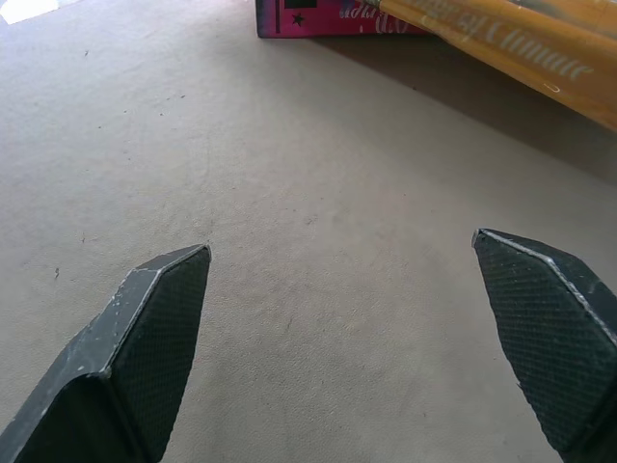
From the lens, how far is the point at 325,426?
0.104 metres

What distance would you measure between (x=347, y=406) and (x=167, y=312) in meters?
0.062

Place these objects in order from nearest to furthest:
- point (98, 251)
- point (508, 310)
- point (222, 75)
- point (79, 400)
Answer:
1. point (79, 400)
2. point (508, 310)
3. point (98, 251)
4. point (222, 75)

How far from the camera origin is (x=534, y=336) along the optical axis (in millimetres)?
77

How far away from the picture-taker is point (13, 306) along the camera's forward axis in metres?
0.116

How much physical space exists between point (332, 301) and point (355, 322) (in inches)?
0.40

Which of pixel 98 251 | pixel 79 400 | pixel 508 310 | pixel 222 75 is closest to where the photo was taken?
pixel 79 400

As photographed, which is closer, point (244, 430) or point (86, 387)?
point (86, 387)

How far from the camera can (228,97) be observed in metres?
0.181

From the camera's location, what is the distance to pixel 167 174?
0.151m

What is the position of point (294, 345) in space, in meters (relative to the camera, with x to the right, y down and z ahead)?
(-0.004, 0.035, 0.116)

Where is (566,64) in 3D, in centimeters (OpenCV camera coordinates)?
(9.5, -6.2, 13.8)

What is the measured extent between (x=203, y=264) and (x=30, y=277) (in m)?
0.069

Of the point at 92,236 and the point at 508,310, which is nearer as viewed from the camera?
the point at 508,310

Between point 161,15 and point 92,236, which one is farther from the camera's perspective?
point 161,15

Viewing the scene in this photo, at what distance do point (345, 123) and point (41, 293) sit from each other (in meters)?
0.136

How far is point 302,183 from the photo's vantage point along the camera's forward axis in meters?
0.153

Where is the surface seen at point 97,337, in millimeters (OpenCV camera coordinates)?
(-34, 17, 61)

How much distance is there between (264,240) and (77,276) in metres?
0.062

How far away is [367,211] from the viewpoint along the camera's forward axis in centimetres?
14.7

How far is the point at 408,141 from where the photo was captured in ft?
0.563

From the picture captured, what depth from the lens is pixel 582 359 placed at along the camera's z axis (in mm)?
63

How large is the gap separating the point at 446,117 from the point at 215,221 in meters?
0.121
